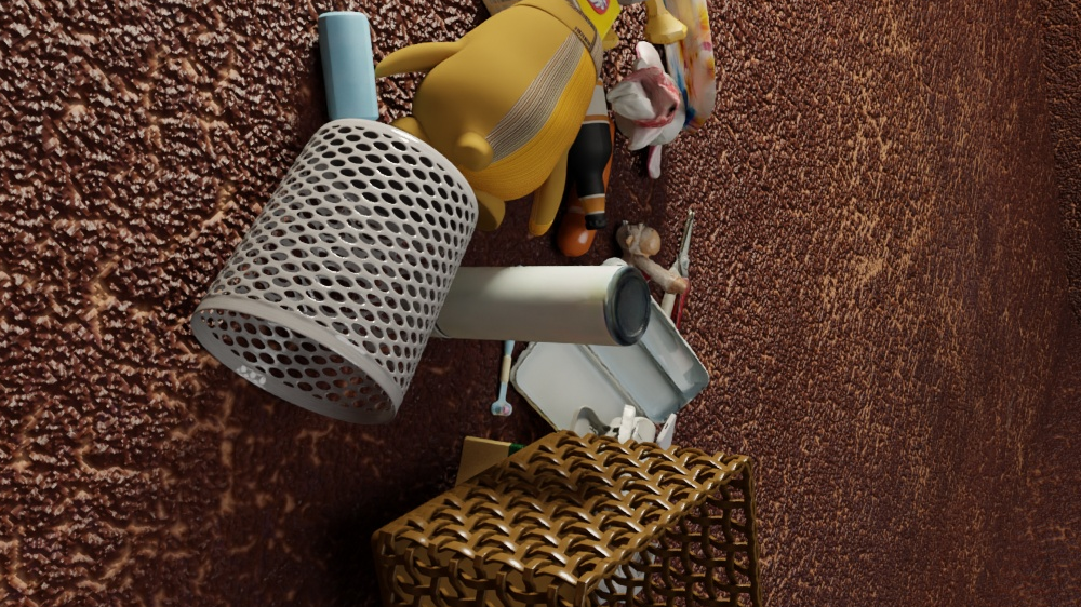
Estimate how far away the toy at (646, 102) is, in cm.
110.6
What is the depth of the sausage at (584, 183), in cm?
107.7
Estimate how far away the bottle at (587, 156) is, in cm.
102.7
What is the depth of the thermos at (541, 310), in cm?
85.8
